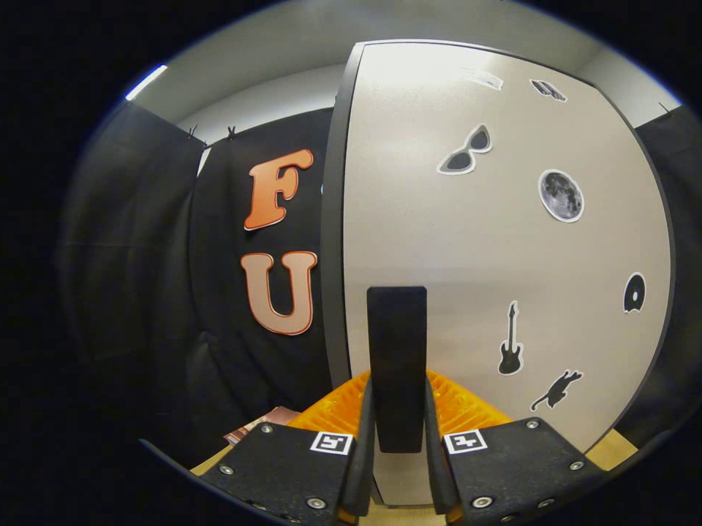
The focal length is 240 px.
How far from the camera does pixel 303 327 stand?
2.263 ft

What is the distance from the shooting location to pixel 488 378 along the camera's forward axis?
4.92 inches

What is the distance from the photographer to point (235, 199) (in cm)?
80.3

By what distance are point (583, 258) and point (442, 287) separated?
11.1 cm

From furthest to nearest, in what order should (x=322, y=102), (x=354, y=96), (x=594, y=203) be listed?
(x=322, y=102) → (x=354, y=96) → (x=594, y=203)

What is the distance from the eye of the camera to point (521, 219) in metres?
0.124

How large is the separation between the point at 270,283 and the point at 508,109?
29.32 inches

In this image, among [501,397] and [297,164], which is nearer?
[501,397]

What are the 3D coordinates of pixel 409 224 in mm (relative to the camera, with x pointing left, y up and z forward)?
(-35, 27, 142)

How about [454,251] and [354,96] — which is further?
[354,96]

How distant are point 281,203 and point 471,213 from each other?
0.707 meters

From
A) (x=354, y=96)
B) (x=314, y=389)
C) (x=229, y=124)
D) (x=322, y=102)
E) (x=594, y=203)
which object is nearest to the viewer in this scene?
(x=594, y=203)

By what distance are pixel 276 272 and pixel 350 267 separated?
0.618 metres

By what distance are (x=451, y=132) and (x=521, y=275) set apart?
125 mm

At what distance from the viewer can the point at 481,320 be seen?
0.422 feet

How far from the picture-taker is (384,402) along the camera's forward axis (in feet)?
0.360

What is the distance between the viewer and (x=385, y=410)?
0.109 m

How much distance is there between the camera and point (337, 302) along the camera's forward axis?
15.0cm

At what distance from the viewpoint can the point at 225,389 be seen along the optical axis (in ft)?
2.306

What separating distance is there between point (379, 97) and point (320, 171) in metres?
0.609

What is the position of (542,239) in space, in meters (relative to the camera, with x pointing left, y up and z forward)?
(-0.123, 0.019, 0.119)

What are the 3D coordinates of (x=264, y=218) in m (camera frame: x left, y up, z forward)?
(0.294, 0.167, 0.755)

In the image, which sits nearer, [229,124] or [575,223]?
[575,223]
